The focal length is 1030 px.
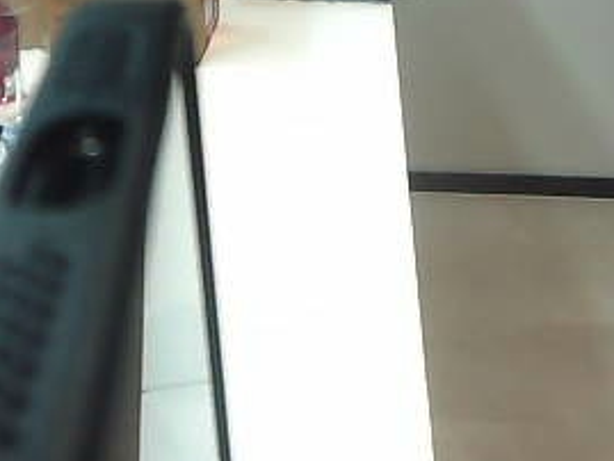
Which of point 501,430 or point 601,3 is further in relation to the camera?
point 601,3

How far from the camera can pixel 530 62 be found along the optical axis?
2.495 m

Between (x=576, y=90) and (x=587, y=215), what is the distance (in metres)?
0.313

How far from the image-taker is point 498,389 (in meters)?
2.003

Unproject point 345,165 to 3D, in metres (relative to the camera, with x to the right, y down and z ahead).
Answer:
(0.040, -0.067, 1.057)

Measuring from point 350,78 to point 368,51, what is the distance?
0.104 metres

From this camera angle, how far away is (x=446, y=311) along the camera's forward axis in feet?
7.291

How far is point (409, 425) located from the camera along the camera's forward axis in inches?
28.41

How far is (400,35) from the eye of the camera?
2.464m

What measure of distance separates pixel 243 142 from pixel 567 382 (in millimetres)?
1158

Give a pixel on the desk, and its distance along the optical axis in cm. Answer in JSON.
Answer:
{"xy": [309, 329], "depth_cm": 81.2}

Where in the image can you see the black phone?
[12, 441]

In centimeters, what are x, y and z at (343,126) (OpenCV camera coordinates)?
(4.0, -11.4, 113.4)

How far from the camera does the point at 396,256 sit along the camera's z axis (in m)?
0.907

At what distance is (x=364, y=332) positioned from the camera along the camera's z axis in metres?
0.812

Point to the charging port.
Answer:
[71, 163]

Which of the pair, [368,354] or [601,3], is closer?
[368,354]

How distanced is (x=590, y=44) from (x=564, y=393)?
2.956ft

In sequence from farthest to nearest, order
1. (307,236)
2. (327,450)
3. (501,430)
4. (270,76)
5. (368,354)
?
(501,430)
(270,76)
(307,236)
(368,354)
(327,450)

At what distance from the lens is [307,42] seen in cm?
135.8
